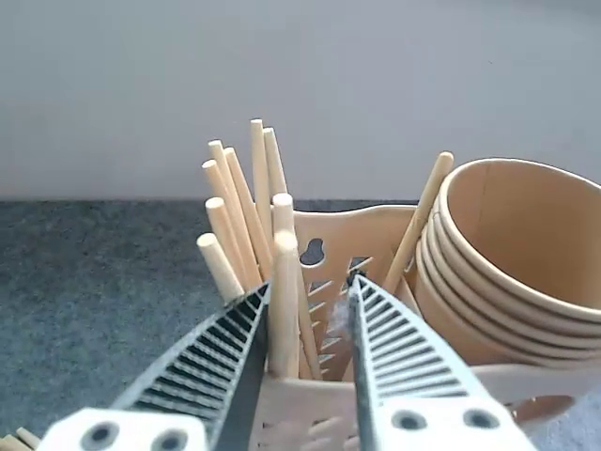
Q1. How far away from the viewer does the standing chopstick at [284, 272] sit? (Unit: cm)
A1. The depth is 11.2 centimeters.

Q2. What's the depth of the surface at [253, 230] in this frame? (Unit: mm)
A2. 154 millimeters, roughly.

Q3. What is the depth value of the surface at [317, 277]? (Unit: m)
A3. Roughly 0.194 meters from the viewpoint.

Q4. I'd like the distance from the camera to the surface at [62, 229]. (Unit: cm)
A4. Somewhere near 34.4 centimeters.

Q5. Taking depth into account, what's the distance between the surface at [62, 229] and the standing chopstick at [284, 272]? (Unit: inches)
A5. They're about 11.8 inches apart.

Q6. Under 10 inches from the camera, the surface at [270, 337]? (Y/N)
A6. Y

